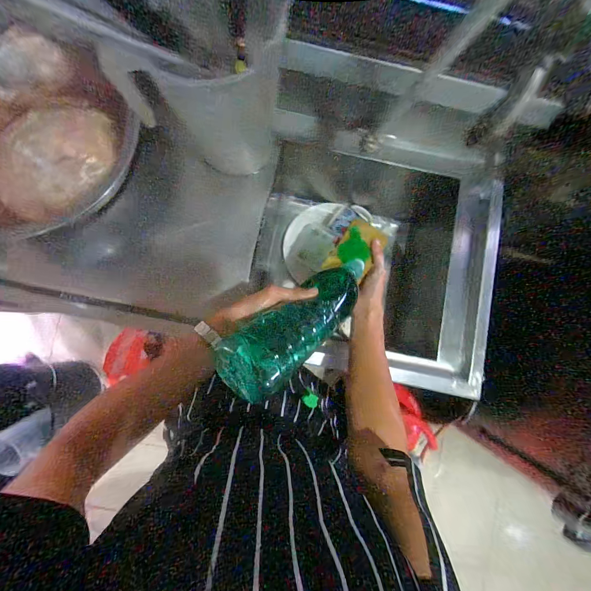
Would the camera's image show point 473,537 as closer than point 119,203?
No

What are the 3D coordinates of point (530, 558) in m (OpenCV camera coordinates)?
(1.069, 1.193, 1.319)

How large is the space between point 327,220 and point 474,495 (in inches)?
60.80

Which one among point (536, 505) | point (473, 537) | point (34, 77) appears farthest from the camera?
point (473, 537)

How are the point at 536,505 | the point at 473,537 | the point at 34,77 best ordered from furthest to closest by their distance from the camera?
the point at 473,537 → the point at 536,505 → the point at 34,77

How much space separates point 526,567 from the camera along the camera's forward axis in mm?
1355

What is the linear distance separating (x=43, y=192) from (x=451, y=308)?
0.76 m

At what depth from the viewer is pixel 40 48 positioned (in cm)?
49.9

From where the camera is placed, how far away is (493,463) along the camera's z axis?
4.229 feet

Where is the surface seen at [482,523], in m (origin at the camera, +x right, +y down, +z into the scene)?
(0.930, 1.135, 1.444)

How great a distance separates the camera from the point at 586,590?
1.20m

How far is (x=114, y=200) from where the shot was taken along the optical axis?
1.783ft

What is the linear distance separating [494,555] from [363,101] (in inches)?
81.20

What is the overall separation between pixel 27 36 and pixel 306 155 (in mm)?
535

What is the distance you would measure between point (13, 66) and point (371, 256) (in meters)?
0.70

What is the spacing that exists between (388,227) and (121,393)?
74.4 centimetres

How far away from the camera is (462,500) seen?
1460 millimetres

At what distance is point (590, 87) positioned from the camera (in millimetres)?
462

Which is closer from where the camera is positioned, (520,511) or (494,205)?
(494,205)

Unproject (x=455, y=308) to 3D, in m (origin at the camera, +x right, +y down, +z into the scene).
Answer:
(0.313, 0.025, 0.569)

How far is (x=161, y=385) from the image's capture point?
362 mm

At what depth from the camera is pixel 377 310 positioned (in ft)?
1.55
